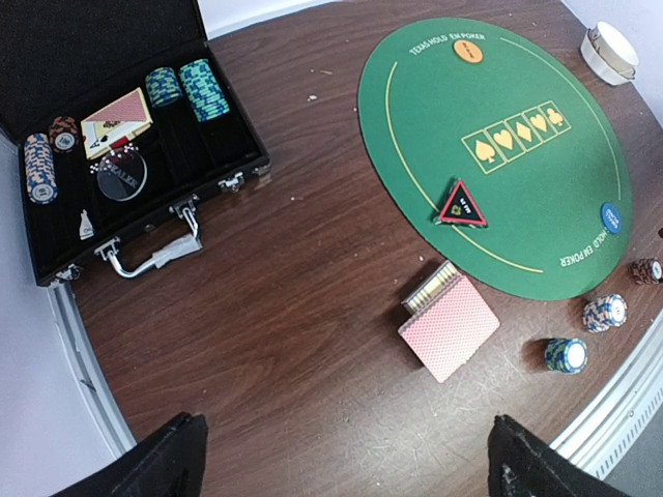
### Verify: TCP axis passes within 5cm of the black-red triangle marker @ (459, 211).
Nope

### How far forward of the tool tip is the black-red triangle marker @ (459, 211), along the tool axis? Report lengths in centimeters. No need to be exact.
30cm

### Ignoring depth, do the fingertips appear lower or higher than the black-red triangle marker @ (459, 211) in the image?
Lower

